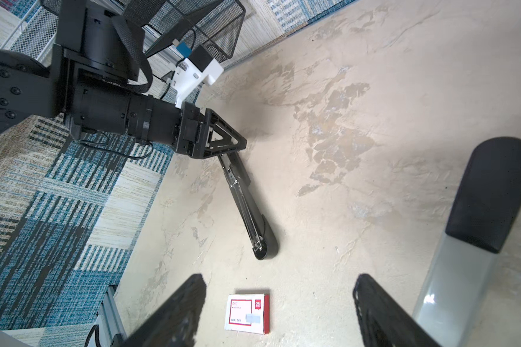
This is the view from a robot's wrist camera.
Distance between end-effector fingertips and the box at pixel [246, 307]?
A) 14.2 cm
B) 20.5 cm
B)

